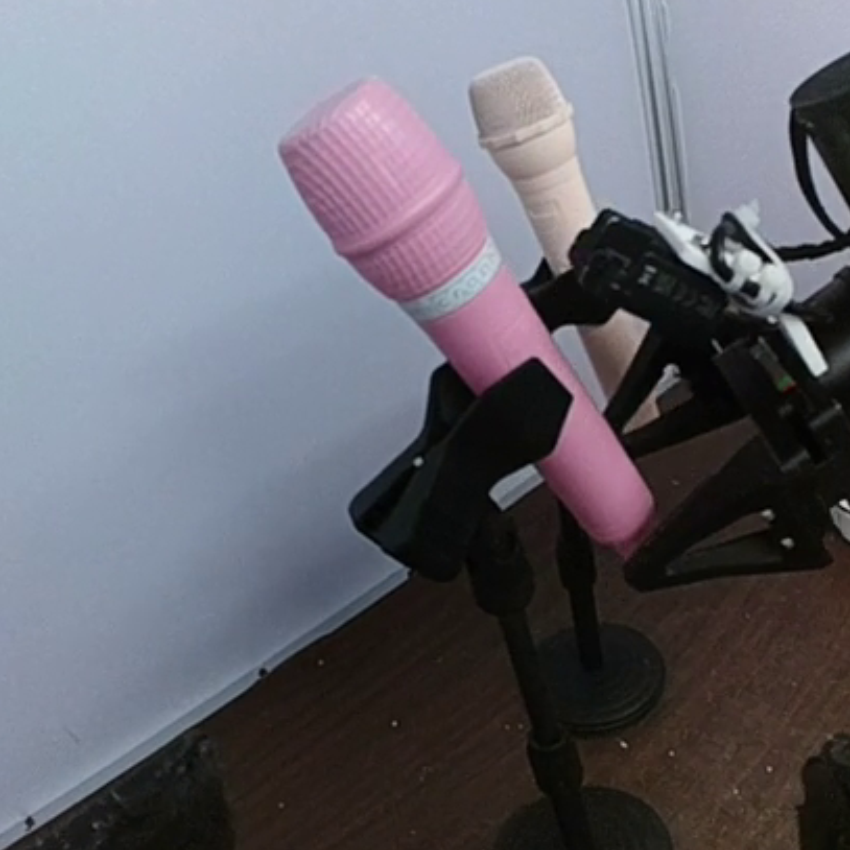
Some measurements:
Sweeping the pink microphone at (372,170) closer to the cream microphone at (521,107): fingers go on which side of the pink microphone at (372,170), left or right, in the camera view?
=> Left.
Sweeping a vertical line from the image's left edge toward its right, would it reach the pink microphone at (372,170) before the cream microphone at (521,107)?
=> Yes.
